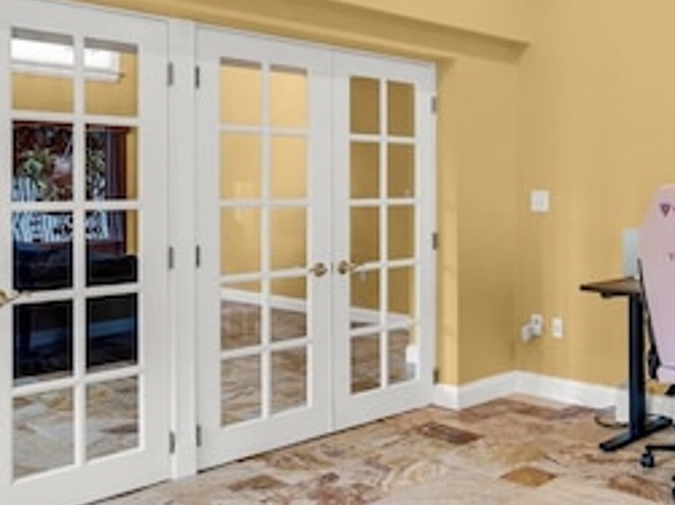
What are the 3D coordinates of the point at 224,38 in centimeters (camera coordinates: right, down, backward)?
(-50, -100, -403)

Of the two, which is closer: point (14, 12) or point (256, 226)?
point (14, 12)

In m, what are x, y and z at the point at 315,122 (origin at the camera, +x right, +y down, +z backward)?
(-0.09, -0.68, -4.41)

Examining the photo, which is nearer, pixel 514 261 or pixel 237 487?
pixel 237 487

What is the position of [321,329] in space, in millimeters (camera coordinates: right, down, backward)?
(-56, 382, -4491)

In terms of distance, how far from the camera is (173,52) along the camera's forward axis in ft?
12.7

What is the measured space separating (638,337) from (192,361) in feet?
7.18

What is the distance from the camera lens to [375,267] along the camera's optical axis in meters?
4.73

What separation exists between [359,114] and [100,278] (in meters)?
1.59

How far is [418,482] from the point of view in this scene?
12.6 feet

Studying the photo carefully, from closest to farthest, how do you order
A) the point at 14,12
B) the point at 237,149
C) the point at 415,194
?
the point at 14,12 → the point at 237,149 → the point at 415,194

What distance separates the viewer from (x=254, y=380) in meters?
4.27

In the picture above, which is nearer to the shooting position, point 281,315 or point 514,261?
point 281,315

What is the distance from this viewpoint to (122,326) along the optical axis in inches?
153

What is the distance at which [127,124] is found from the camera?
382cm

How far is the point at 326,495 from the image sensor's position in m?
3.76

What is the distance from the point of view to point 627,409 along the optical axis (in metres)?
4.37

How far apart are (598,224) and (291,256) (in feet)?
5.88

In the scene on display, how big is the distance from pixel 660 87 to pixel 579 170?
0.71 meters

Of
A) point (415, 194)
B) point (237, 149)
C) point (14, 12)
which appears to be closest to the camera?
point (14, 12)

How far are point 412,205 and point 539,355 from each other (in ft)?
4.11

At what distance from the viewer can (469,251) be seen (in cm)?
498

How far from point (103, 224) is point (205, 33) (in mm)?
960
